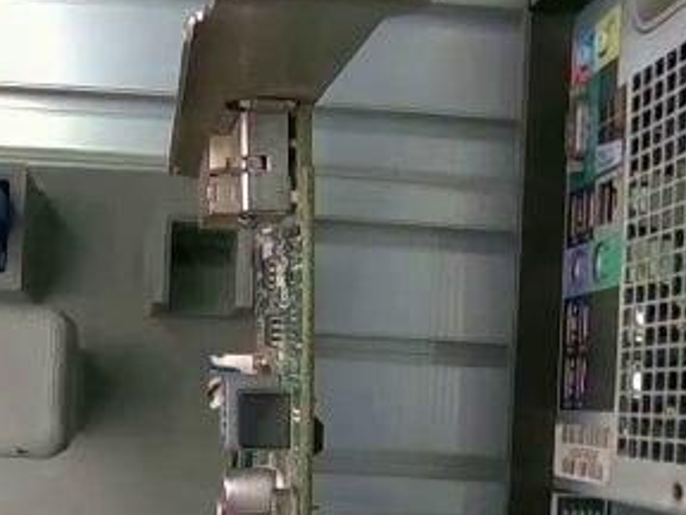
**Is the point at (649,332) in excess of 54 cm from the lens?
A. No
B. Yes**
A. No

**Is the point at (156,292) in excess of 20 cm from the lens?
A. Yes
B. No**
A. Yes

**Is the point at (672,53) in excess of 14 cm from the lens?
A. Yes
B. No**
A. Yes

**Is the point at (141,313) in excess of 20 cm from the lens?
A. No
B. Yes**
B. Yes

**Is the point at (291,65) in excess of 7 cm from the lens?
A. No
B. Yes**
B. Yes

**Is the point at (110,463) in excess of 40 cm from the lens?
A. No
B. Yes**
A. No

